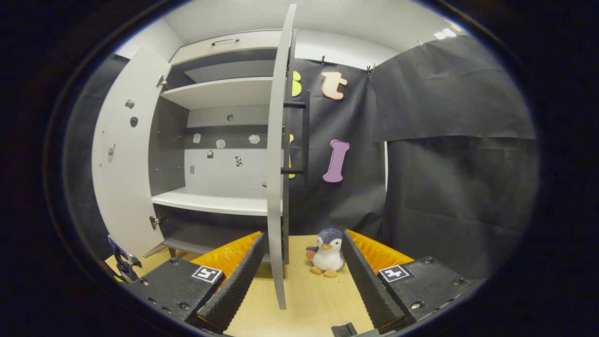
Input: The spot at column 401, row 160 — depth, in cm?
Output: approx. 73.4 centimetres
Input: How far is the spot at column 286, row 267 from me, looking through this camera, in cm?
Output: approx. 57.3 centimetres
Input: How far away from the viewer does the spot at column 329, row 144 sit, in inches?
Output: approx. 35.1 inches
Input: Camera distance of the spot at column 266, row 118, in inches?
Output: approx. 24.4 inches
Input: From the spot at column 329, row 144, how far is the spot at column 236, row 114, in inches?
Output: approx. 21.3 inches
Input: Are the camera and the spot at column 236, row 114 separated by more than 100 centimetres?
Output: no
